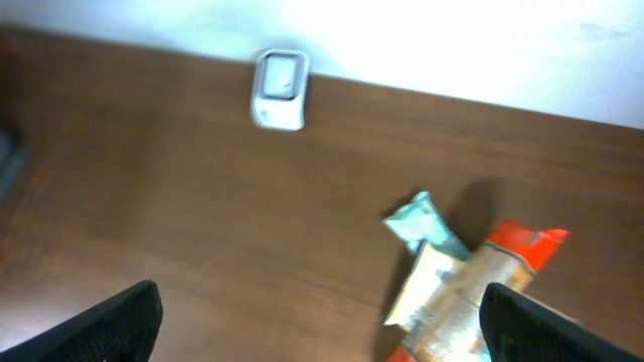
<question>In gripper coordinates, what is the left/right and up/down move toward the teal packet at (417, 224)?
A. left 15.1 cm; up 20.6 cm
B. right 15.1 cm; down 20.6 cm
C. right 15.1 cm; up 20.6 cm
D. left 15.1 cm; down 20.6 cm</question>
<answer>B</answer>
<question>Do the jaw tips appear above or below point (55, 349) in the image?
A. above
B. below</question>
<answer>A</answer>
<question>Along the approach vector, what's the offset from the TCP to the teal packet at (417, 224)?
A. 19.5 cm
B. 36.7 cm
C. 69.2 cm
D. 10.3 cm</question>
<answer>B</answer>
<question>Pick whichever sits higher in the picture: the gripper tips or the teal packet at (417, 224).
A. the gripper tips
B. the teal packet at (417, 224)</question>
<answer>B</answer>
